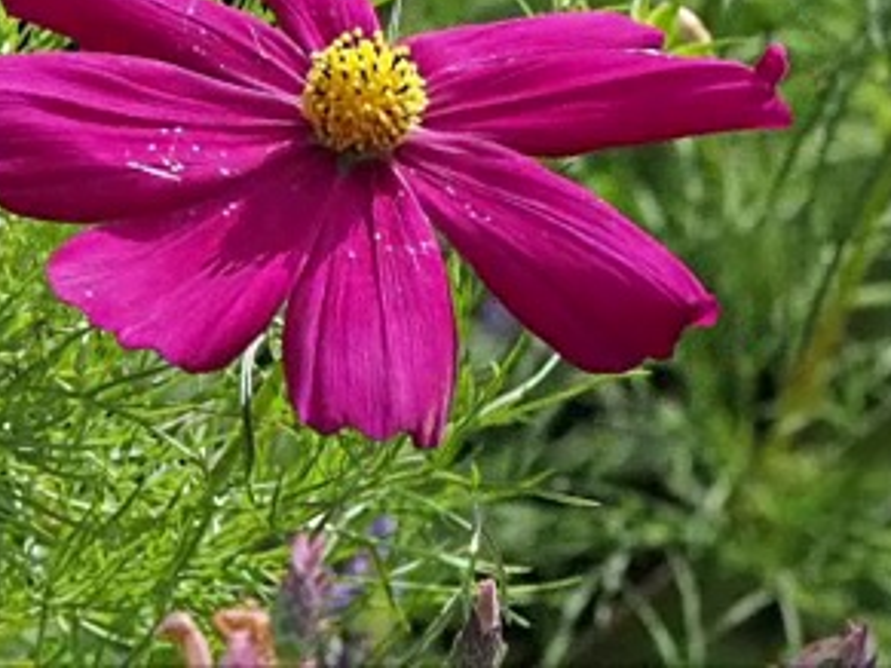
> i need the depth for the veined petal at x=604, y=99
Use inches.
approx. 18.8 inches
> Less than 13 inches from the camera: is that where the flower disc florets at x=362, y=96 is? Return a boolean.
false
> From the pink cosmos flower at x=335, y=167, how far is the flower disc florets at x=362, y=96, in inches?
approx. 0.3 inches
> Depth reading at the pink cosmos flower at x=335, y=167, in inches?
approx. 18.8 inches
